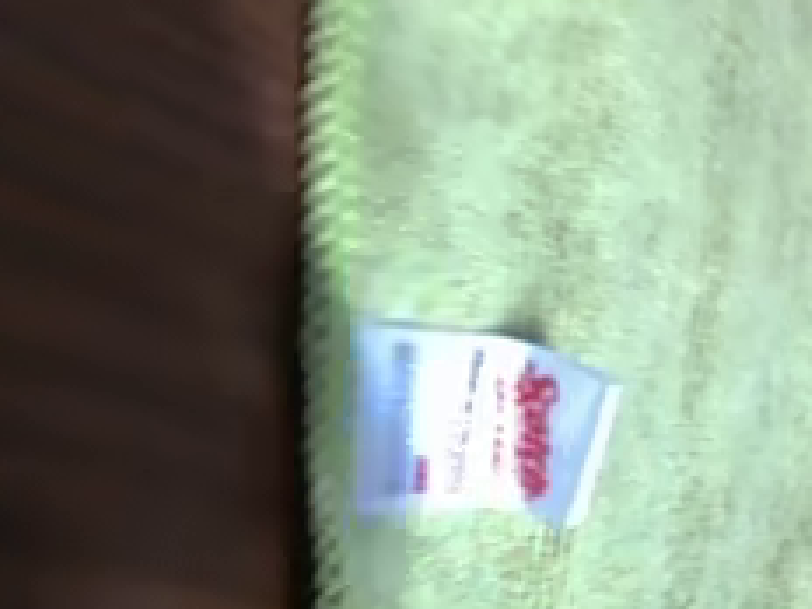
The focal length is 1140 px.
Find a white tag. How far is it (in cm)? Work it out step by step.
Location: (488, 425)
Edges: (481, 510), (487, 335)
Apparent size = sqrt((487 - 481)**2 + (510 - 335)**2) = 175 px
Actual size ~ 2.2 cm
Depth = focal length * actual size / apparent size = 1140 * 2.2 / 175 = 14.3 cm
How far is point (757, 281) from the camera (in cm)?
19.7
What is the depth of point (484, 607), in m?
0.150
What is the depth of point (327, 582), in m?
0.125
